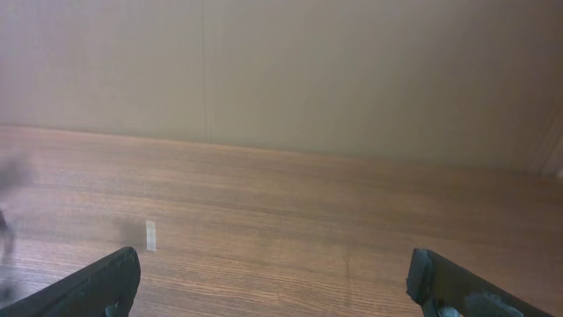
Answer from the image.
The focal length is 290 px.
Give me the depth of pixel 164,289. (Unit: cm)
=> 30 centimetres.
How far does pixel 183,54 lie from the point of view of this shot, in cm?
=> 59 centimetres.
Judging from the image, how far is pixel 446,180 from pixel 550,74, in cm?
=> 27 centimetres.
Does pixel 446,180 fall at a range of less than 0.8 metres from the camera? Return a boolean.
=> True
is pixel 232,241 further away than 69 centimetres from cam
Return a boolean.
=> False
